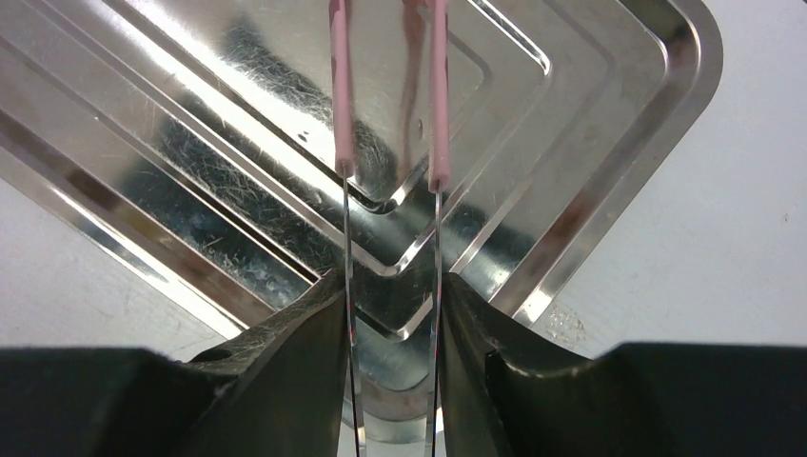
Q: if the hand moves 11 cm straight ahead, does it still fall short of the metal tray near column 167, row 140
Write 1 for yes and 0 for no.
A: 0
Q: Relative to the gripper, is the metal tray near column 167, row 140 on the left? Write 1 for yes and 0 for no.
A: 1
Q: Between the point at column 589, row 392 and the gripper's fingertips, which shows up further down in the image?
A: the point at column 589, row 392
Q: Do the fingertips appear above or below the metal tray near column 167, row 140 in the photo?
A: below
